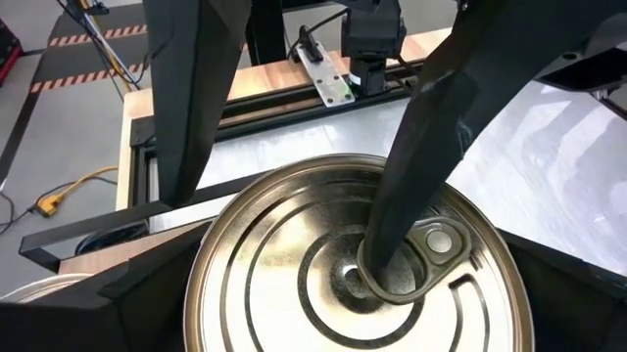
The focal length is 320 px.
With depth held fixed, what translation aligns the gripper with the can at (279, 297)? Round it. Reply in plain English.
Just 2 centimeters left and 0 centimeters down.
